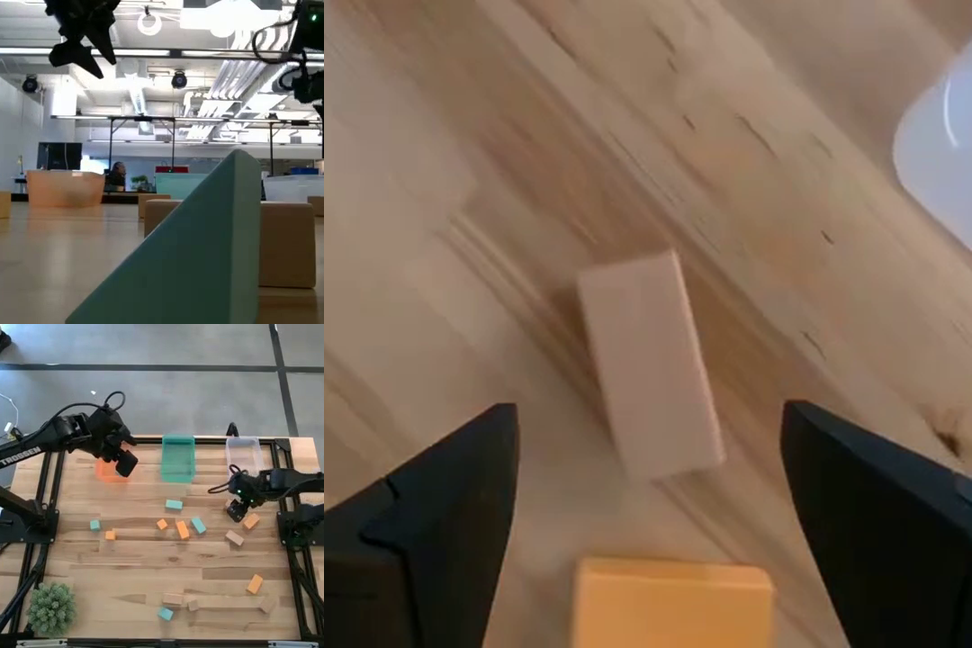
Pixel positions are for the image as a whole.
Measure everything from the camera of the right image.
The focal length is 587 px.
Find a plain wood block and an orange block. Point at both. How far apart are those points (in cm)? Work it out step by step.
Plain wood block: pixel (648, 366), depth ≈ 17.1 cm
Orange block: pixel (676, 605), depth ≈ 18.5 cm
Gap in the image plane ≈ 7.8 cm
Depth gap = 18.5 − 17.1 = 1.4 cm
Total distance = √(gap in the image plane² + depth gap²) = √(7.8² + 1.4²) = 7.9 cm
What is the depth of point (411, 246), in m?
0.19
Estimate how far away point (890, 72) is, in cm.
19.1
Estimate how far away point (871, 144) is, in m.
0.19
